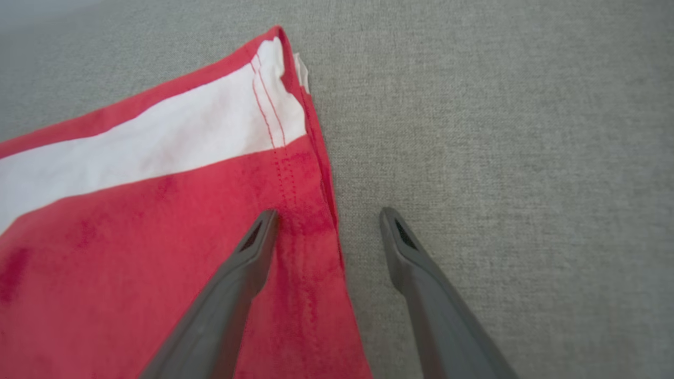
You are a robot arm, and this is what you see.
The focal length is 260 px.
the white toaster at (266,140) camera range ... Can't see any white toaster
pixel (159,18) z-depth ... 17 cm
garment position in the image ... (158,210)
